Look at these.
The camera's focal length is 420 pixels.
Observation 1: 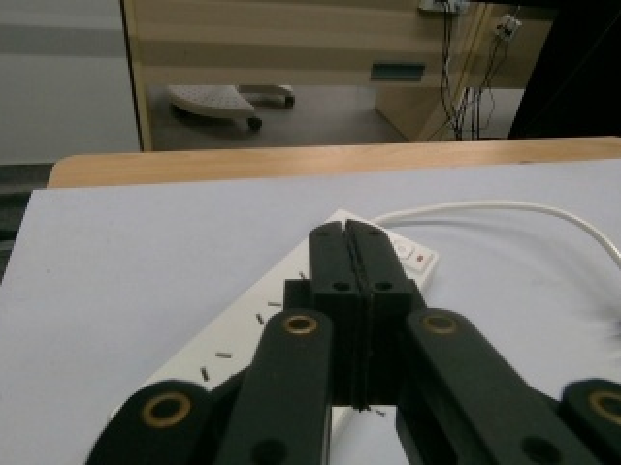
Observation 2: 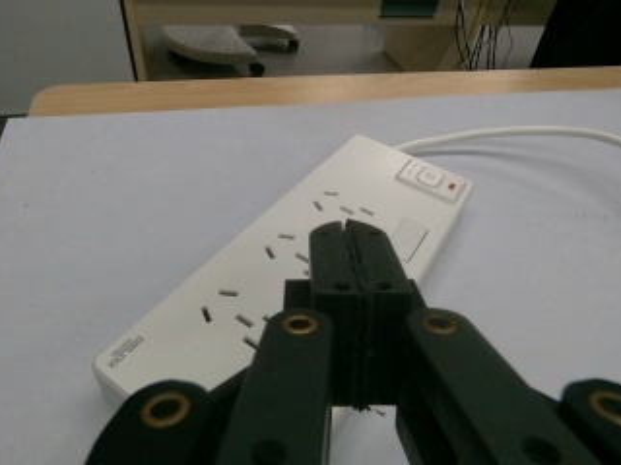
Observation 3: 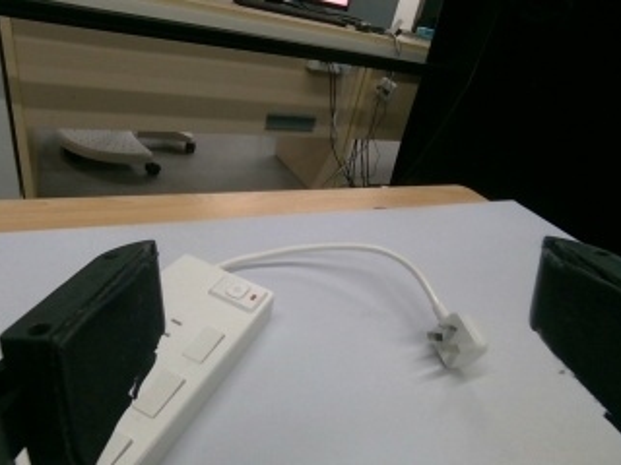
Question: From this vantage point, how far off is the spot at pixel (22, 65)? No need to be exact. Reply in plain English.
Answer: Its depth is about 111 centimeters.

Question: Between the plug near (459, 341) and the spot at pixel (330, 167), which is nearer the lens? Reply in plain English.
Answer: It's the plug near (459, 341).

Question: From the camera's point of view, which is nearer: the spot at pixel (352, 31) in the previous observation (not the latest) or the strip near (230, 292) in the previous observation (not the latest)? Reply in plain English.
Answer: The nearer one is the strip near (230, 292) in the previous observation (not the latest).

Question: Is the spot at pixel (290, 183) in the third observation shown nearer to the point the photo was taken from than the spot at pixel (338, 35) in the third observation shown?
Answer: no

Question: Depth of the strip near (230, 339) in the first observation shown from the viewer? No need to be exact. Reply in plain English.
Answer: 22 centimeters.

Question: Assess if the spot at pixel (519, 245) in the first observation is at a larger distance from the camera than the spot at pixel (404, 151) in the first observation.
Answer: no

